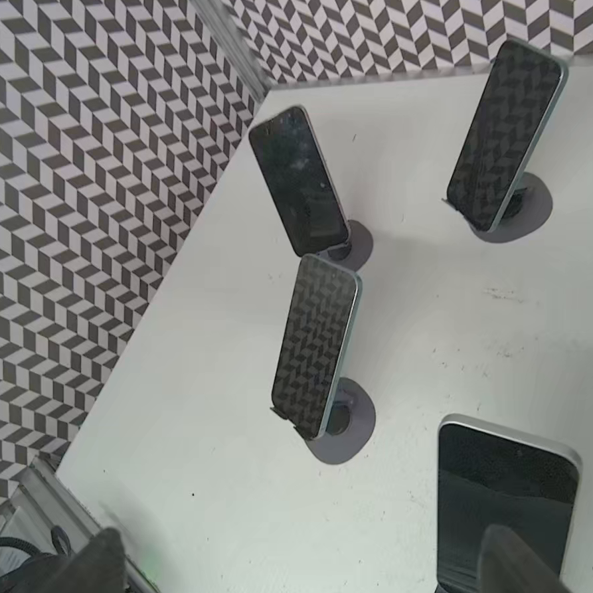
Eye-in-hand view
Q1. Which side of centre would the phone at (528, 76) appear on in a copy of this photo wrongly mirrored left-to-right once, right or left?
A1. Left.

Q2. Which way should the camera pan to bring the phone to the centre of the view, left or right?
A2. Right.

